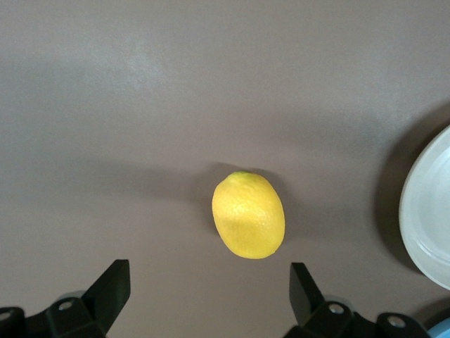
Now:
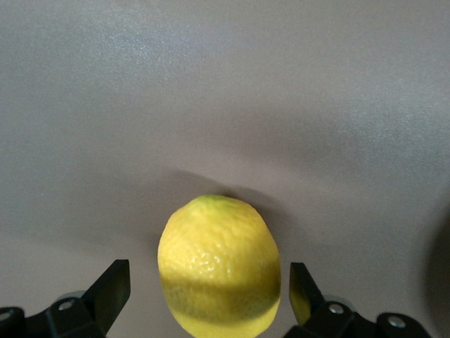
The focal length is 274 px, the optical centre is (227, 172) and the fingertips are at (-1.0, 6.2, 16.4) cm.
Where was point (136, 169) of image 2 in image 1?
[185, 165]
